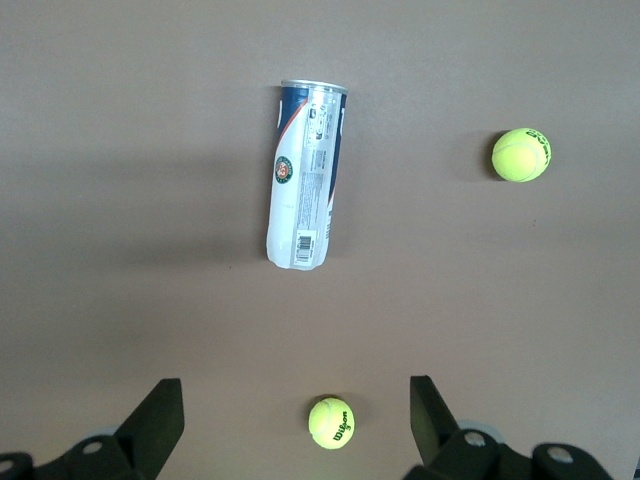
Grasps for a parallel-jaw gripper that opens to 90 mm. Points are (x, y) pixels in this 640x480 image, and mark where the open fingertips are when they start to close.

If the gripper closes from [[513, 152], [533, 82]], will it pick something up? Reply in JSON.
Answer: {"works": false, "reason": "finger_hits_object"}

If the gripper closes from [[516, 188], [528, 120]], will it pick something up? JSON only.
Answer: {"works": true}

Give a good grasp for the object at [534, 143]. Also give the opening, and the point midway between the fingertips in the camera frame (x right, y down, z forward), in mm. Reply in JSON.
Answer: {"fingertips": [[508, 188], [525, 120]], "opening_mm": 85, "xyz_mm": [248, -110, 489]}

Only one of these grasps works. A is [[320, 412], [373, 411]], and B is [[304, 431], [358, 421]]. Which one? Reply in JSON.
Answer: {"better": "B", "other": "finger_hits_object"}

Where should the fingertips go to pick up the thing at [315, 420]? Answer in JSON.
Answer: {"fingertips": [[302, 426], [359, 413]]}

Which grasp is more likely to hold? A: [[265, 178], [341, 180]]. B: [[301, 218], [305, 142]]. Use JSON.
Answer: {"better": "A", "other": "too_narrow"}

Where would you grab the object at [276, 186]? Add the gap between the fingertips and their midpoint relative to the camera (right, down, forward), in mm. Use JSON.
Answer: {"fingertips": [[265, 174], [341, 182]], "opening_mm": 90, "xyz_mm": [-22, -74, 457]}

